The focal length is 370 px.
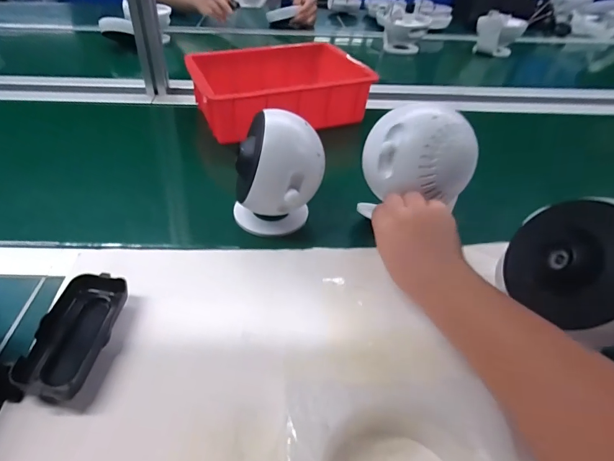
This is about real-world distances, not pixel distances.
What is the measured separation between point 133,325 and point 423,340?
253 mm

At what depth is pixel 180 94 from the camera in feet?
2.492

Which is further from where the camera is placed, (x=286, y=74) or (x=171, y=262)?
(x=286, y=74)

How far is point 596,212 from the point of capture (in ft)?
0.996

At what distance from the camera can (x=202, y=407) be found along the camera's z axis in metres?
0.280

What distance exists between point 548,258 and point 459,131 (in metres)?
0.140

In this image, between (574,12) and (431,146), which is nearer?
(431,146)

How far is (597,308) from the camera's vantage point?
0.933 ft

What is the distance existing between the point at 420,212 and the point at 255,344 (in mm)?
190

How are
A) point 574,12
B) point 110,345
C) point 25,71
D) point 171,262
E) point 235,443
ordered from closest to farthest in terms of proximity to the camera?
point 235,443
point 110,345
point 171,262
point 25,71
point 574,12

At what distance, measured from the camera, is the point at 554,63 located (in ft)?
4.072

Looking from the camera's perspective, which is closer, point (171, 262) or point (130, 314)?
point (130, 314)

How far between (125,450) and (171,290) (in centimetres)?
14.3

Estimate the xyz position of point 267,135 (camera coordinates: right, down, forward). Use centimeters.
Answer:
(-4.0, -9.4, 36.5)

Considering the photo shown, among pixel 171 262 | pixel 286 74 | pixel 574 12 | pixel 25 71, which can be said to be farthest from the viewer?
pixel 574 12

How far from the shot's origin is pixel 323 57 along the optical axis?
2.455 ft

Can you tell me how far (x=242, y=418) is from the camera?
0.277 m

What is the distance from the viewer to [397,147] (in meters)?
0.376

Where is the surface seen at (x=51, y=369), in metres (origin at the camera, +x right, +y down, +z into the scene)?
(-0.207, 0.113, 0.280)

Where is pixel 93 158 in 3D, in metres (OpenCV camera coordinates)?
(-0.521, -0.175, 0.850)

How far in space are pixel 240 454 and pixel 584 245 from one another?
11.77 inches

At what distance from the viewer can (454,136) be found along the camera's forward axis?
37.1cm
